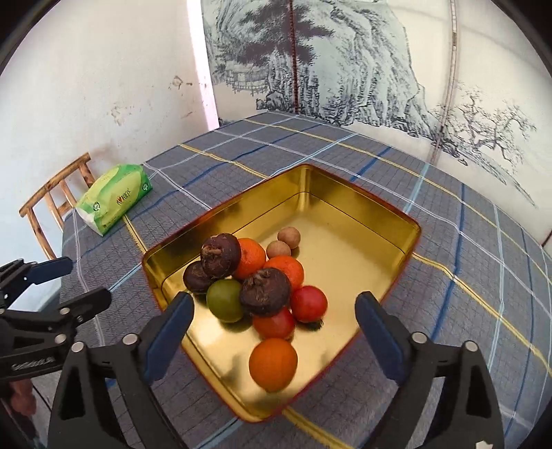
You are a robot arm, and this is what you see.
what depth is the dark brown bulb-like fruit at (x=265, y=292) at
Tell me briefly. Depth: 14.6 cm.
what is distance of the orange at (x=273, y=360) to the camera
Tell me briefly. 12.9 cm, roughly.
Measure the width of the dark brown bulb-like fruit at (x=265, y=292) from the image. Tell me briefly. The dark brown bulb-like fruit at (x=265, y=292): about 3.9 cm.
